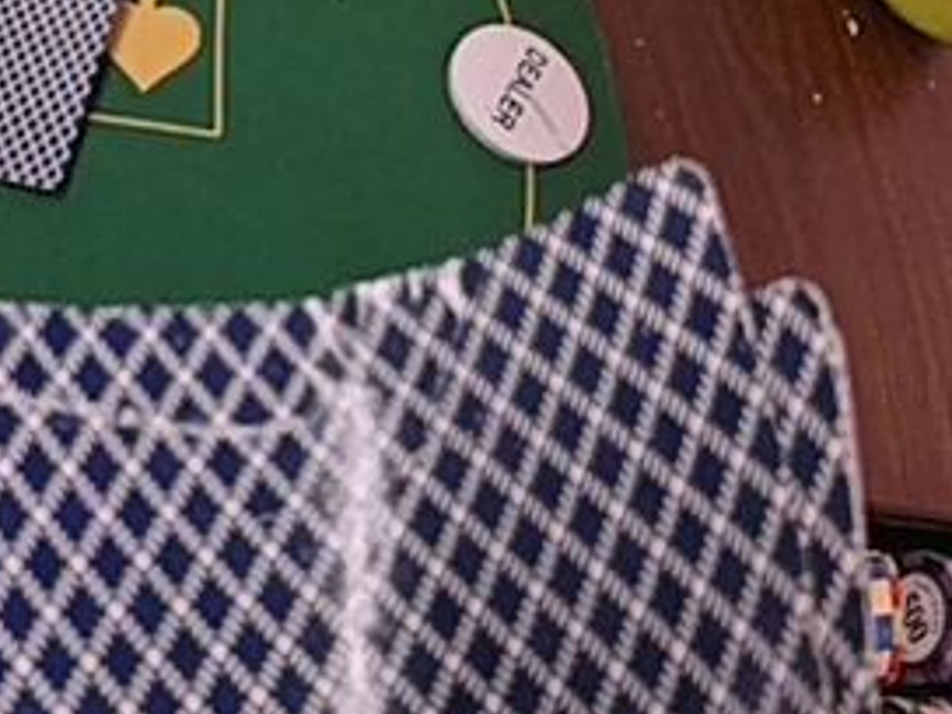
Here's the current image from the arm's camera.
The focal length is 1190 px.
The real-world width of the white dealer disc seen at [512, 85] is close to 5cm.
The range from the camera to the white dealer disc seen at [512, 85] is 35cm.
